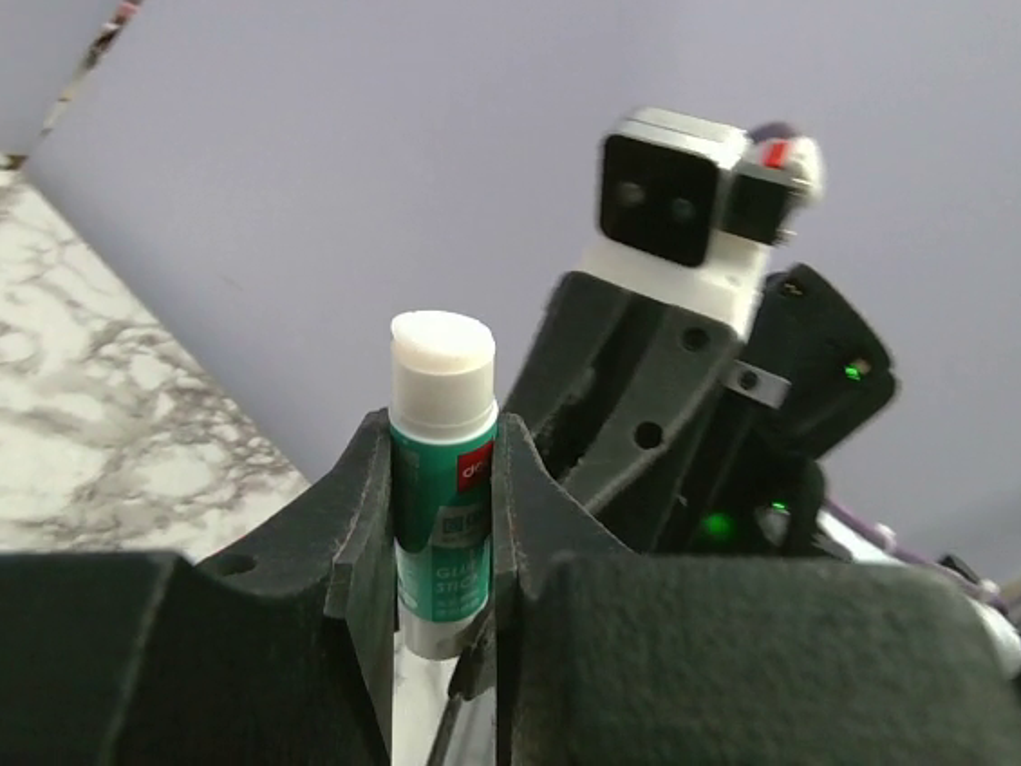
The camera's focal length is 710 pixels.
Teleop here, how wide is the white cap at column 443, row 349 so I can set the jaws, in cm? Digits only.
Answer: 1.7
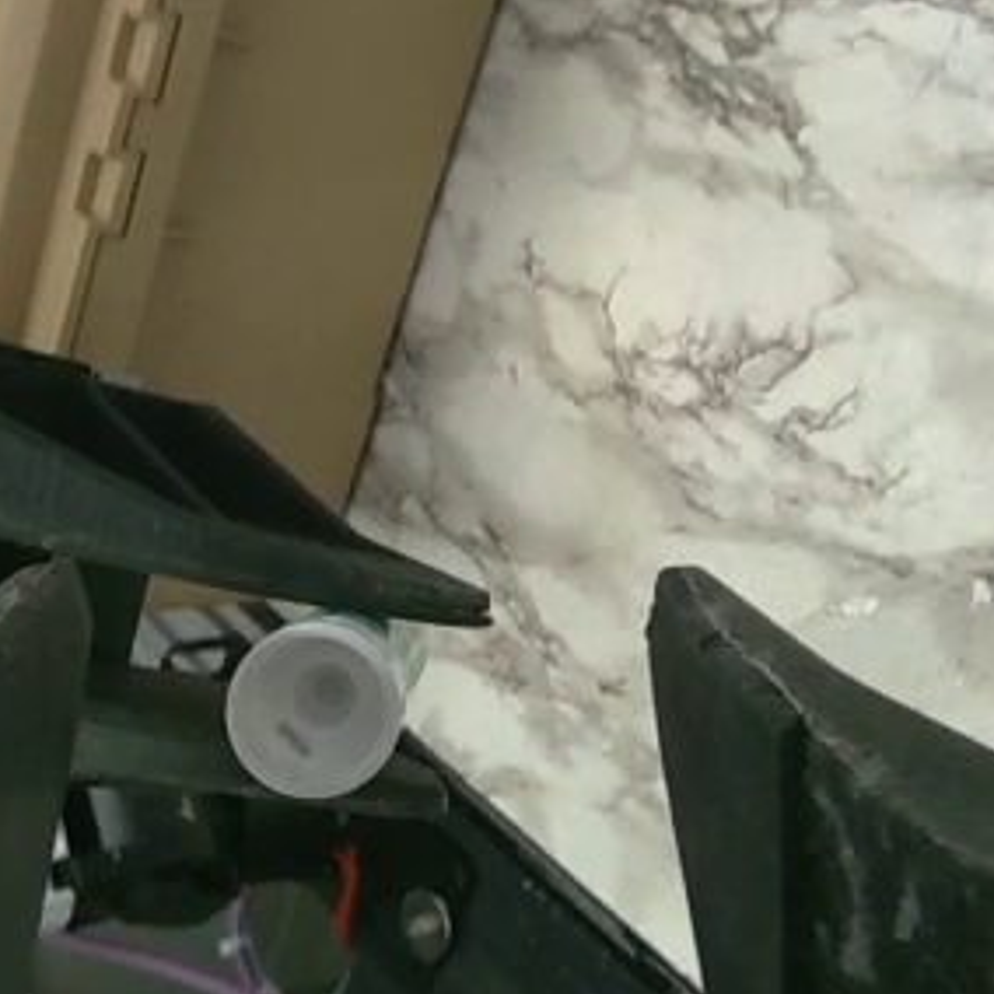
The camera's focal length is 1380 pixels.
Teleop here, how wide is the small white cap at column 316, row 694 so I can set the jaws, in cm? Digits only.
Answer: 2.1
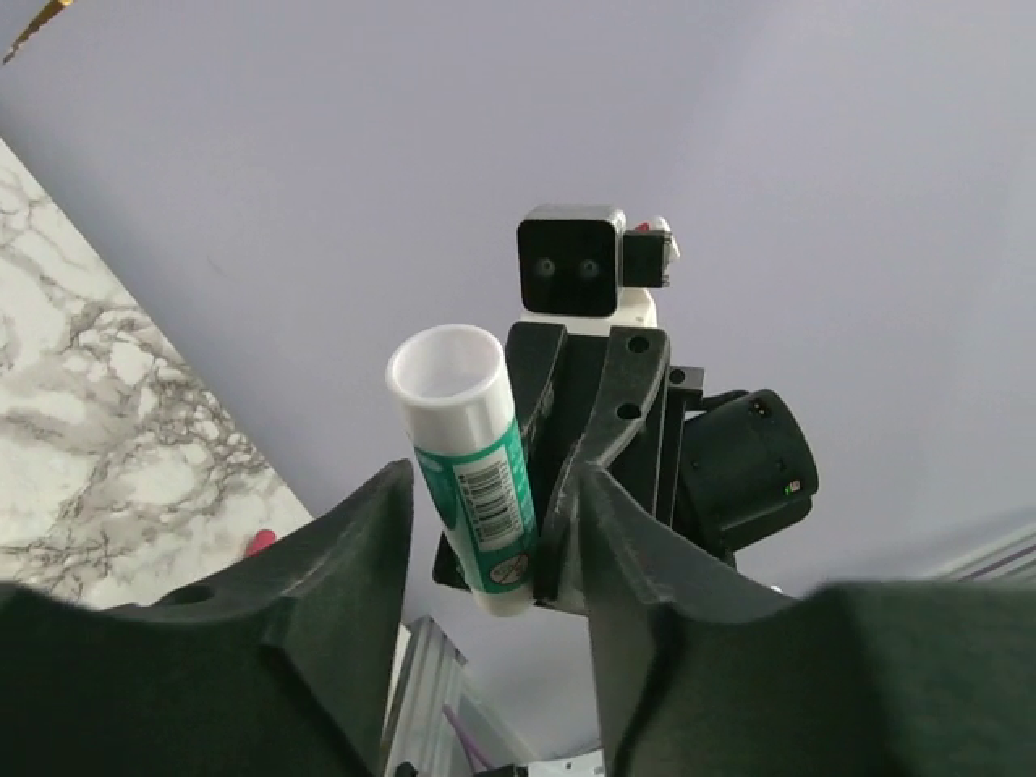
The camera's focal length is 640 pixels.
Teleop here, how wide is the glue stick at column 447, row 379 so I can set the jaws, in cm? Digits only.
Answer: 1.8
